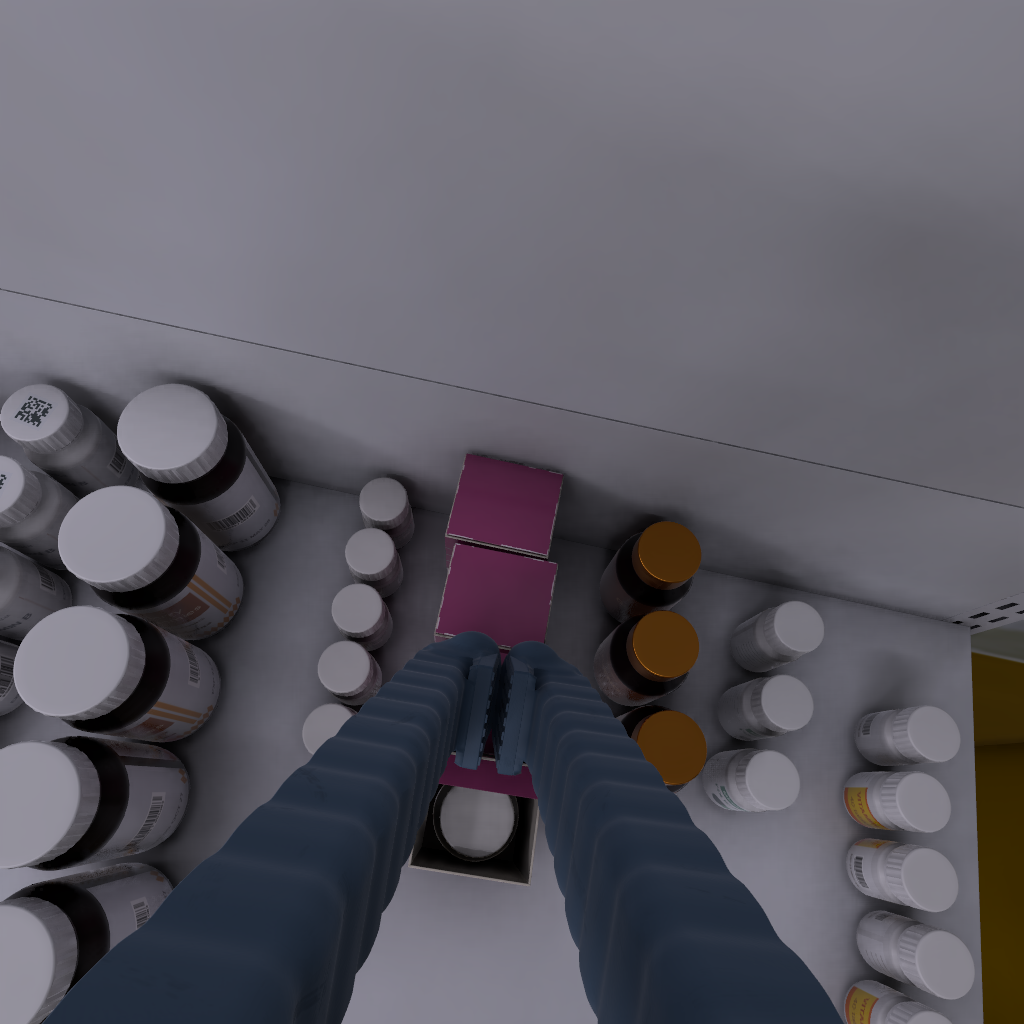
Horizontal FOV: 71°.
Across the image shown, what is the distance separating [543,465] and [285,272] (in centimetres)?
16.2

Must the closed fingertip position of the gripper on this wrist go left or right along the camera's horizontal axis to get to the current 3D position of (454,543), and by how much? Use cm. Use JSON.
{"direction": "left", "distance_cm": 2.3}

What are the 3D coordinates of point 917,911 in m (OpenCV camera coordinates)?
(0.229, 0.225, 0.405)

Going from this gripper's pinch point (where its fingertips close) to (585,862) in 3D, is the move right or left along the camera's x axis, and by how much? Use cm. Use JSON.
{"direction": "right", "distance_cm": 2.2}

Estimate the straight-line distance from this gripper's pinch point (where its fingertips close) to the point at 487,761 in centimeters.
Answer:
2.5

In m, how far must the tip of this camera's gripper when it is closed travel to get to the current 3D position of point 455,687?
0.058

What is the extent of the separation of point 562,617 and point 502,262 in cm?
26.2

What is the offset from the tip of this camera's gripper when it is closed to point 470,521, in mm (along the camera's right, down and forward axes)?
(-15, -71, 69)

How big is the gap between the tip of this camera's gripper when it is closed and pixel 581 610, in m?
0.169

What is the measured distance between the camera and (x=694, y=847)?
13.4 centimetres

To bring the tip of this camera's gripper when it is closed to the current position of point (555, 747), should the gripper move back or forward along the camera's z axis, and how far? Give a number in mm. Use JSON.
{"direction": "back", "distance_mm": 85}

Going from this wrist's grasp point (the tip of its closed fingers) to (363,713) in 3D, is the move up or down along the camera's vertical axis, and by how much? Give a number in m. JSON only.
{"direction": "up", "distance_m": 0.023}

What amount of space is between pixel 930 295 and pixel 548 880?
0.342m

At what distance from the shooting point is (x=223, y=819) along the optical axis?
0.397m

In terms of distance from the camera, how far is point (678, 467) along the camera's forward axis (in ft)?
1.141

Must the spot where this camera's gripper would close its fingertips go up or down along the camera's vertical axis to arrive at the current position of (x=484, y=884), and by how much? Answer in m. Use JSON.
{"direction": "down", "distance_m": 0.129}

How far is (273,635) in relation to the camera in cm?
43.5

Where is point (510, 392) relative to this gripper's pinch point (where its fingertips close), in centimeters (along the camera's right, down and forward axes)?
(0.6, -12.9, 2.2)

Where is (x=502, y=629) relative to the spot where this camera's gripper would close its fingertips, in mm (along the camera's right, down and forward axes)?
(2, -20, 51)

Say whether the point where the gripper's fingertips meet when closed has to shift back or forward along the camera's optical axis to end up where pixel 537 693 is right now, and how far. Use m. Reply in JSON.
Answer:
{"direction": "back", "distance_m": 0.035}
